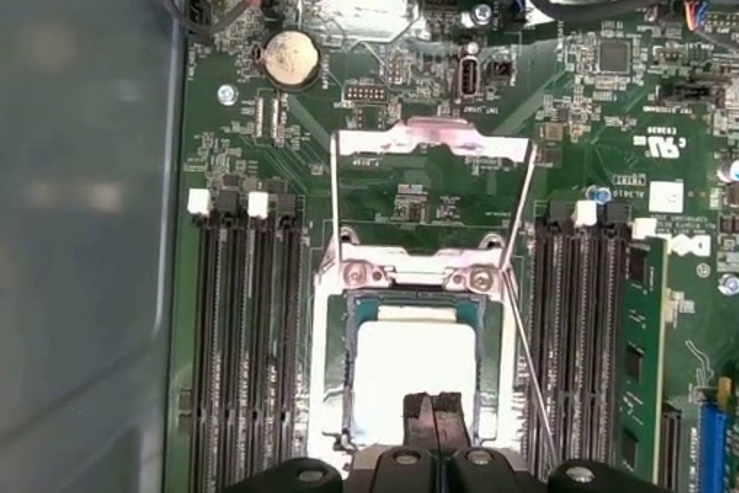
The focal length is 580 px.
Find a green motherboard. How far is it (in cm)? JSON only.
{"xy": [387, 41], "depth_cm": 21.8}
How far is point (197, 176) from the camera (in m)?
0.214
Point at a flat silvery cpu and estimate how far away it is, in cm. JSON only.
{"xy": [413, 370], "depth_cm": 20.6}
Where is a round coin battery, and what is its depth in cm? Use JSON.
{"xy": [288, 57], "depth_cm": 21.1}
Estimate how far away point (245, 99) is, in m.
0.216
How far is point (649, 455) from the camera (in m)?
0.188
